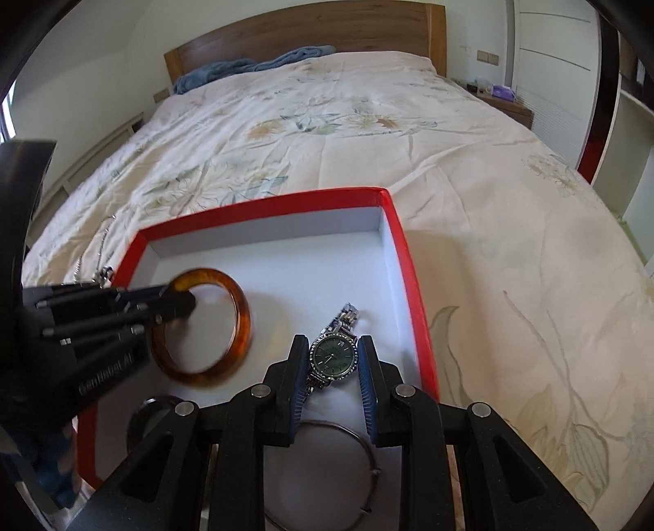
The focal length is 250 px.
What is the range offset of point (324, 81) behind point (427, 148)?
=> 42.7 cm.
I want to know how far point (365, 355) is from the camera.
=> 10.3 cm.
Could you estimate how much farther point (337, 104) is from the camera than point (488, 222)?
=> 25.4 cm.
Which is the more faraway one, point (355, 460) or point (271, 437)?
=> Point (355, 460).
